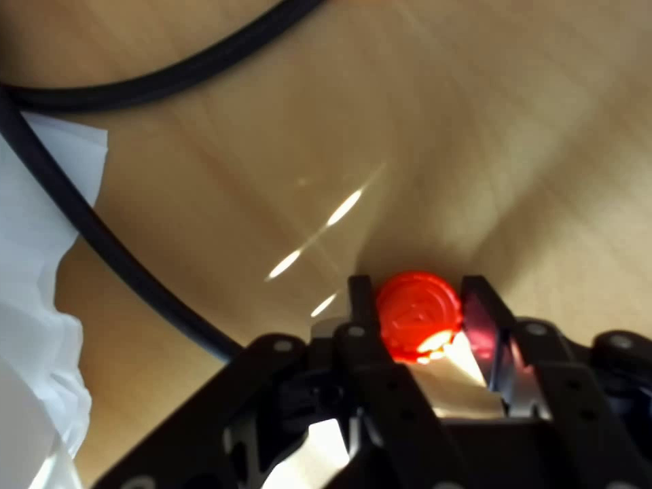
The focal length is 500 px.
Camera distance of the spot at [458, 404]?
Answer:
The spot at [458, 404] sits about 0.175 metres away.
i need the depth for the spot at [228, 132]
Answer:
Estimated at 0.158 metres.
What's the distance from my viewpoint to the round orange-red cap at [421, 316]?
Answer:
Somewhere near 0.160 metres.
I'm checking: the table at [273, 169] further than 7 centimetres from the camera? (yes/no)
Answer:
yes
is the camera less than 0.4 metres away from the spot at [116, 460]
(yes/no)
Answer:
yes
